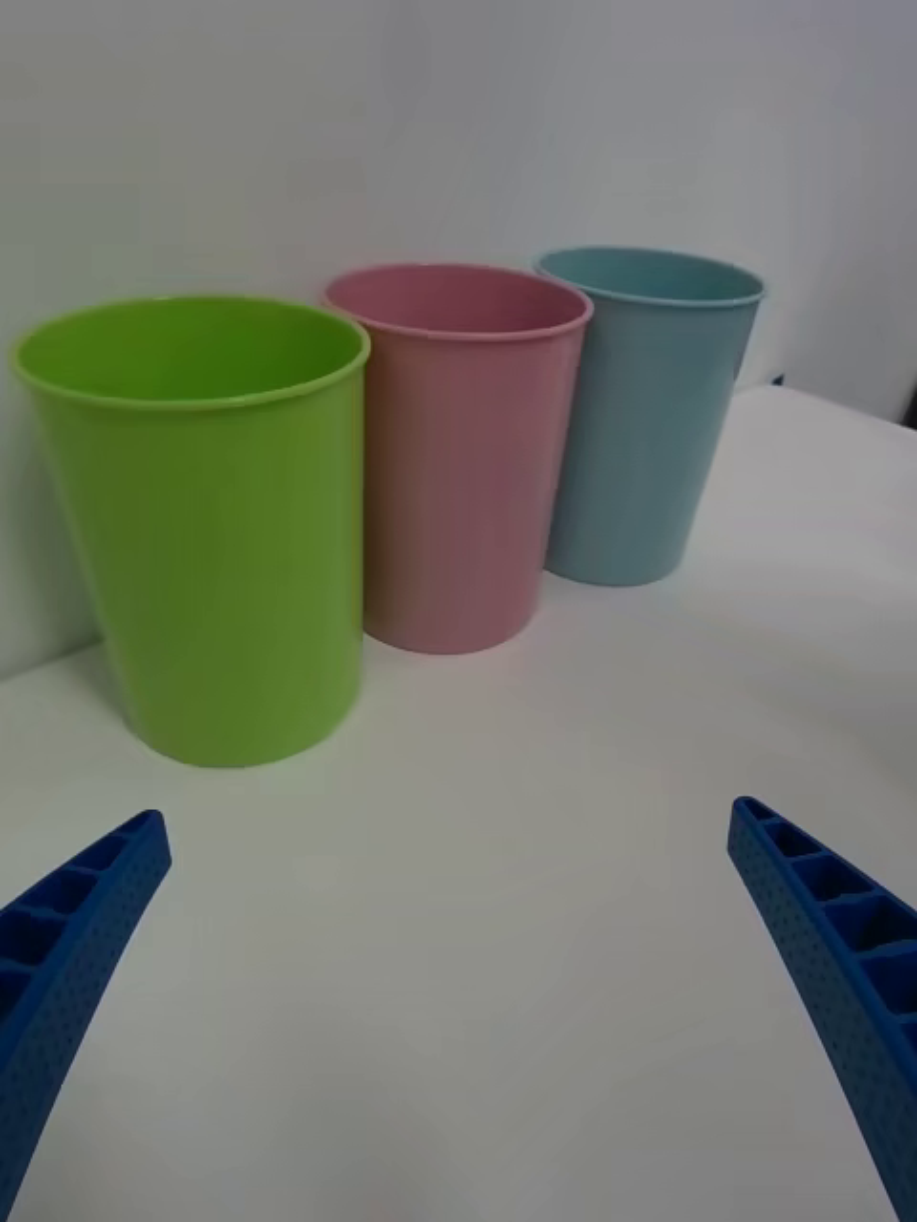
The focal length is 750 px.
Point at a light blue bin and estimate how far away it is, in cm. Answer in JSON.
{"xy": [663, 354], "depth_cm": 48.8}
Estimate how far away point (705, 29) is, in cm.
60.0
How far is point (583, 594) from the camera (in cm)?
60.2
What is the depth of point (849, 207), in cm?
90.0
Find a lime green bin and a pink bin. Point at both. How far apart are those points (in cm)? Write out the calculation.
Lime green bin: at (214, 493), depth ≈ 32.7 cm
Pink bin: at (467, 401), depth ≈ 41.2 cm
Gap across the image ≈ 12.8 cm
Depth gap = 41.2 - 32.7 = 8.5 cm
Distance = √(gap across the image² + depth gap²) = √(12.8² + 8.5²) = 15.4 cm
